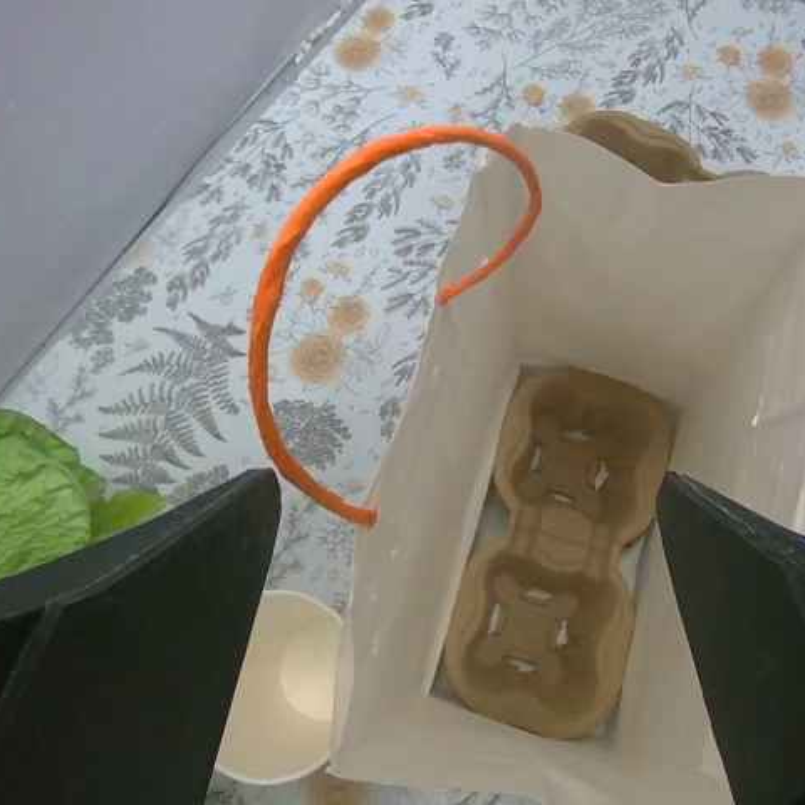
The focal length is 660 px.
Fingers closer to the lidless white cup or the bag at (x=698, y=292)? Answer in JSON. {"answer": "bag"}
